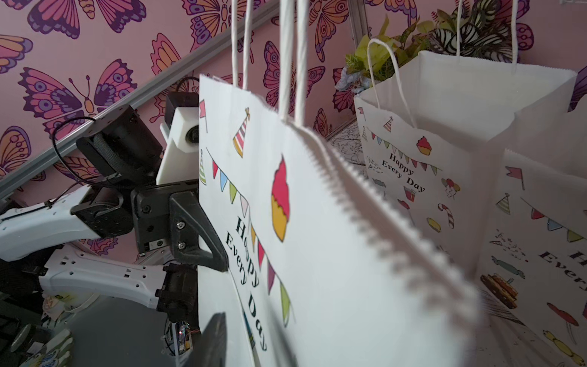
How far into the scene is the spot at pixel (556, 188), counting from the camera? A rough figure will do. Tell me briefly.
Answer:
Roughly 10 inches from the viewpoint.
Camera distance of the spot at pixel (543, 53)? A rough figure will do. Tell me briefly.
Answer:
20 inches or so.
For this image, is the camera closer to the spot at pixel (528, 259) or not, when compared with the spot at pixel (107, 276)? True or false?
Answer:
True
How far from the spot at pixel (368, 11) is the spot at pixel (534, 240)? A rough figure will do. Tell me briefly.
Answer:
Roughly 27 inches in a straight line.
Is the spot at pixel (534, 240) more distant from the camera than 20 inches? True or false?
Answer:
False
